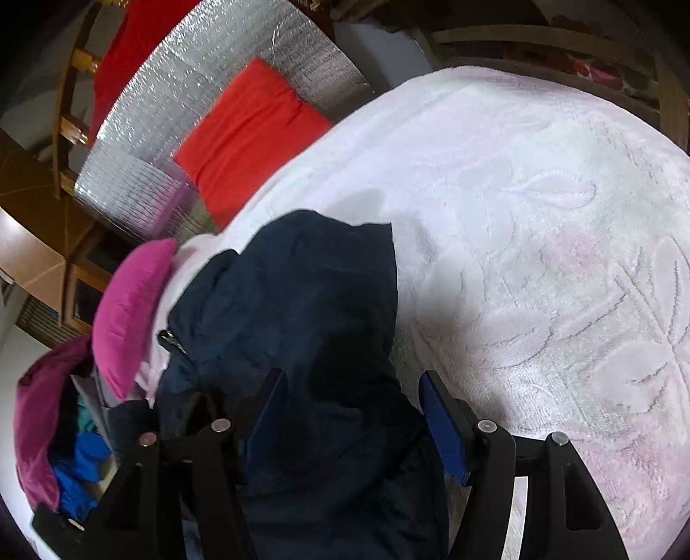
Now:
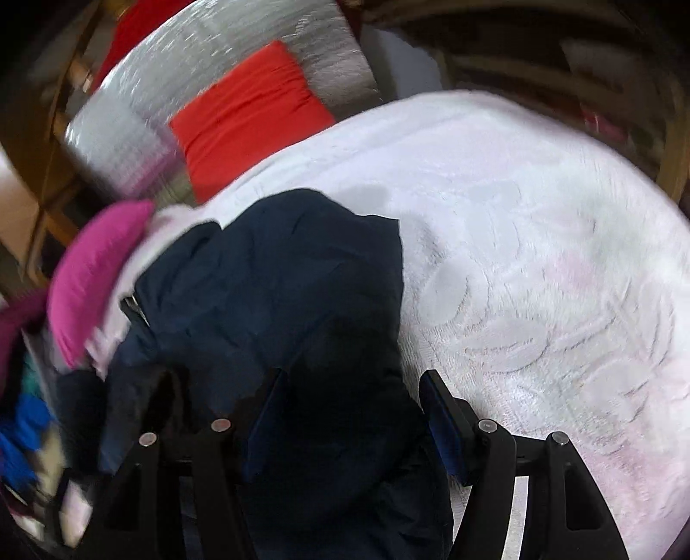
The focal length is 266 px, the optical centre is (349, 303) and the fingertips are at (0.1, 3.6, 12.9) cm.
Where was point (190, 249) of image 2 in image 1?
[212, 280]
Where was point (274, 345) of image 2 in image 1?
[286, 361]
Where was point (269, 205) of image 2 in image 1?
[271, 231]
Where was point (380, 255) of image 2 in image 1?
[372, 264]
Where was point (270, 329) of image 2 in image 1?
[282, 348]
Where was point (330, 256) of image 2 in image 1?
[327, 272]
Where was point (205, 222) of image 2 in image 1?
[222, 251]
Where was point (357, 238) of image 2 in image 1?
[351, 250]
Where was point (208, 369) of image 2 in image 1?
[238, 391]
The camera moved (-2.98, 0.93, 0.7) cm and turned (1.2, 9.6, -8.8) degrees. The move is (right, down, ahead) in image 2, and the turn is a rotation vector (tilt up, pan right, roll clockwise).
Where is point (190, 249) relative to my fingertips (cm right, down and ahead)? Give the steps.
Match in image 1: (212, 280)
Lens distortion: too large to triangulate
Depth by eye ~ 25.1 cm
Right of the camera ~ -17.5 cm
Down from the camera ~ -6.0 cm
Offset = (right, down, depth) - fingertips = (-17.5, -6.0, 25.1) - (0.1, 3.6, 12.9) = (-17.6, -9.6, 12.2) cm
Would the fingertips close on that exact spot? no
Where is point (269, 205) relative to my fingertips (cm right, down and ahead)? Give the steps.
Match in image 1: (271, 231)
Lens distortion: small
Without the rotation = (271, 231) rotated by (-1.2, -9.6, 8.8) degrees = (233, 217)
Parallax in x = 233 - 269 = -36 px
Pixels from centre = 233 - 349 = -116 px
Depth = (focal length * move right - pixels from centre * move ahead) / parallax = (266 * (-2.98) - (-116) * 0.7) / (-36) = (-792.68 - (-81.2)) / (-36) = -711.48 / (-36) = 19.8 cm
Right of the camera ~ -6.5 cm
Down from the camera ~ -7.9 cm
Offset = (right, down, depth) - fingertips = (-6.5, -7.9, 19.8) - (0.1, 3.6, 12.9) = (-6.6, -11.5, 6.9) cm
Would the fingertips close on that exact spot? no
